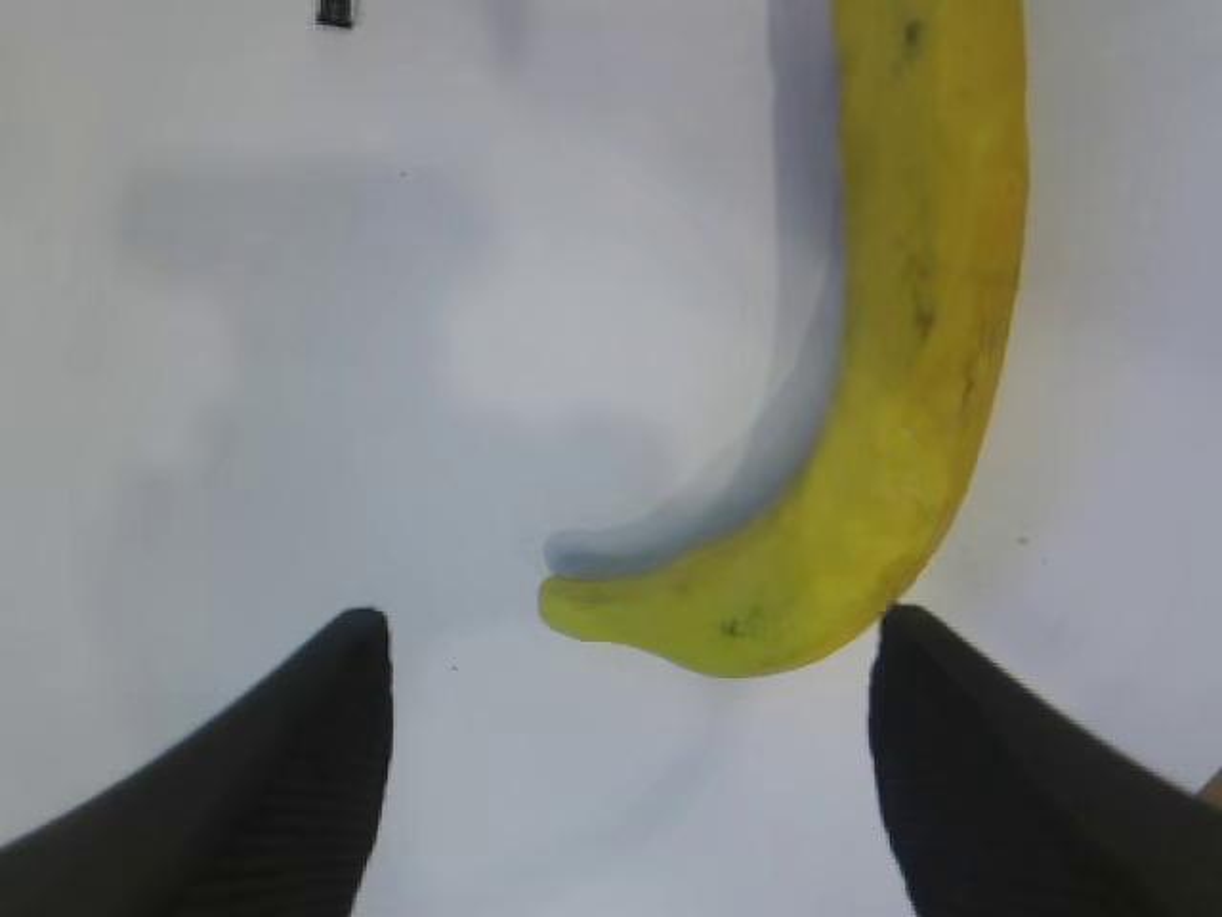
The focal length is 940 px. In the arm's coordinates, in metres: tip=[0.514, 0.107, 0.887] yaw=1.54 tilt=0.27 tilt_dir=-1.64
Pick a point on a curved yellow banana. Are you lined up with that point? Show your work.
Curved yellow banana: at (778, 593)
Going straight down, the gripper lands at: (758, 408)
Offset right in the image ≈ 0.011 m
Offset up in the image ≈ -0.030 m
Image right, in the arm's axes = (cos(yaw), sin(yaw)) = (cos(1.54), sin(1.54)) = (0.031, 1.000)
Image up, in the arm's axes = (-sin(yaw), cos(yaw)) = (-1.000, 0.031)
Move = offset right × image right + offset up × image up = 0.011 × (0.031, 1.000) + (-0.030) × (-1.000, 0.031) = (0.030, 0.010) m
Target = tip + move = (0.514, 0.107) + (0.030, 0.010) = (0.544, 0.117) m
Distance to move = √(0.030² + 0.010²) = 0.032 m
Lined up (within 0.02 m)? 0.032 ≥ 0.02, so no
